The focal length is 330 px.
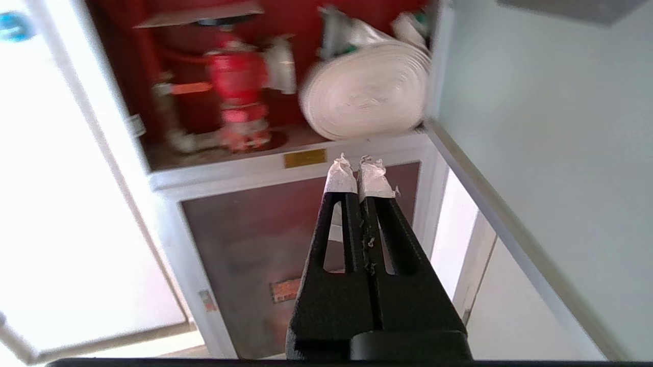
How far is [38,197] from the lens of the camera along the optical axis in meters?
0.844

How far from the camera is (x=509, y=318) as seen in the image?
0.712 m

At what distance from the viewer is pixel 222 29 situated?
0.612 m

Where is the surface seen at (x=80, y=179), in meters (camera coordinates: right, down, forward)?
(-0.642, -0.011, 0.844)

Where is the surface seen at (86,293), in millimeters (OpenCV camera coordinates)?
(-776, 353, 1048)

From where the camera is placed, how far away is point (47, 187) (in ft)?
2.739

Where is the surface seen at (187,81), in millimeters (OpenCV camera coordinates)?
(-291, -212, 677)

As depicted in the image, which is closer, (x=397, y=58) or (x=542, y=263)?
(x=542, y=263)

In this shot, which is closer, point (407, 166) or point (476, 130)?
point (476, 130)

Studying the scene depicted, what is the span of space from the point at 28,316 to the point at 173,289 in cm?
44.1

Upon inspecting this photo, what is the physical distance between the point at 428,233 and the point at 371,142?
1.170 feet

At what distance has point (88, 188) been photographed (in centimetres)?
86.3

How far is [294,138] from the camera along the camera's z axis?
2.455 feet

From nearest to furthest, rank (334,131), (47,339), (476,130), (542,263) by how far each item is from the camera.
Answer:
(542,263), (476,130), (334,131), (47,339)

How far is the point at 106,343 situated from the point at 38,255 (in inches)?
17.53

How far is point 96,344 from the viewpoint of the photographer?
1172 mm

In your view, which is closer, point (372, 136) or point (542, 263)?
point (542, 263)

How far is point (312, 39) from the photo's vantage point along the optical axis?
716mm

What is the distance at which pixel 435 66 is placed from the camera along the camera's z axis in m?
0.644

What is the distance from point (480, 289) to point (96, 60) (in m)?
0.916

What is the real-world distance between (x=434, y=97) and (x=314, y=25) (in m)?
0.297

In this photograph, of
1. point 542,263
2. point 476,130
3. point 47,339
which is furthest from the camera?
point 47,339

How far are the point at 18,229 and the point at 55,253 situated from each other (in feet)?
0.369
